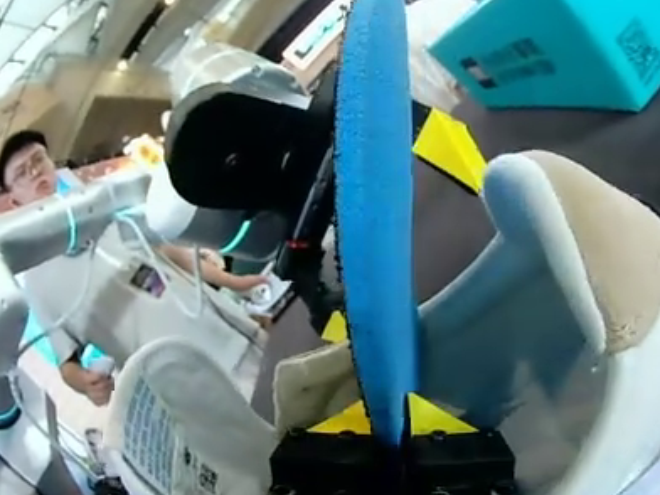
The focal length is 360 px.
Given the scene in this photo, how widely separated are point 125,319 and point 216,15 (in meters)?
6.549

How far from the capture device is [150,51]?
5085 mm

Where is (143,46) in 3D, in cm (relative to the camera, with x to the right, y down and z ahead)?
(-342.0, -347.6, 486.9)

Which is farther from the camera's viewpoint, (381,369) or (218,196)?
(218,196)

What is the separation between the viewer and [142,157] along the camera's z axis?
4778 mm

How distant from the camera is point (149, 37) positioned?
478.2 cm

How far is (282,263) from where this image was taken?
0.723 ft

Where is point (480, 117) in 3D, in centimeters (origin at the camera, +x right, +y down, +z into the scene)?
(23.7, -21.8, 51.3)

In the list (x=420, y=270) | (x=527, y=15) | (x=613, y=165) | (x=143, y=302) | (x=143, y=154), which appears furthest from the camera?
(x=143, y=154)

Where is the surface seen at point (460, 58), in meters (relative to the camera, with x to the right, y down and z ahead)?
(0.166, -0.263, 0.412)

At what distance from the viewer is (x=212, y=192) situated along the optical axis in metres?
0.192

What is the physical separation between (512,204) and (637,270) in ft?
0.120

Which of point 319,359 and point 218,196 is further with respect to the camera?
point 218,196

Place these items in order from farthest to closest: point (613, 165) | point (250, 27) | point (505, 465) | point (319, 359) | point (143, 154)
point (250, 27) > point (143, 154) > point (613, 165) > point (319, 359) > point (505, 465)

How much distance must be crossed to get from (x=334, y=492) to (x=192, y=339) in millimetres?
853

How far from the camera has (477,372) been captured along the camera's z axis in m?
0.110

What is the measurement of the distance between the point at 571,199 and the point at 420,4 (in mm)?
1149

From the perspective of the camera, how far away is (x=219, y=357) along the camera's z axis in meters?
0.834

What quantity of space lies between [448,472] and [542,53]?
0.336 meters

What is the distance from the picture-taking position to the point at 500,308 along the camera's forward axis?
0.338 ft

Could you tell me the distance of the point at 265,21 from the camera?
5682 mm

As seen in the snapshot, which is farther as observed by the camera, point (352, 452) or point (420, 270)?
point (420, 270)

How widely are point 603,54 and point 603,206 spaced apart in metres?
0.222
